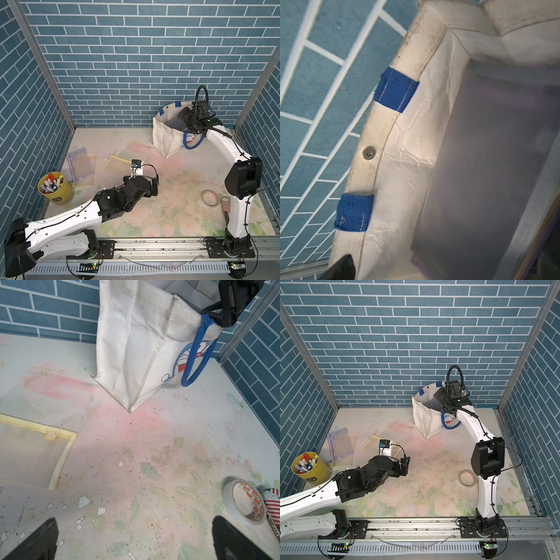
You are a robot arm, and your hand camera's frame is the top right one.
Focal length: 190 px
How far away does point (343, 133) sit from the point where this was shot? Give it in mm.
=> The depth is 284 millimeters.
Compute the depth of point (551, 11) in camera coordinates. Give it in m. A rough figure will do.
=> Its depth is about 0.11 meters.
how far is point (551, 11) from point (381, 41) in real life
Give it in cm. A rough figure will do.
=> It's about 16 centimeters.
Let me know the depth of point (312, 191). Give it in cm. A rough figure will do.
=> Estimated at 36 centimeters.
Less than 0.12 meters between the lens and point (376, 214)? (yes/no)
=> No.
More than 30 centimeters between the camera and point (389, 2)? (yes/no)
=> No.
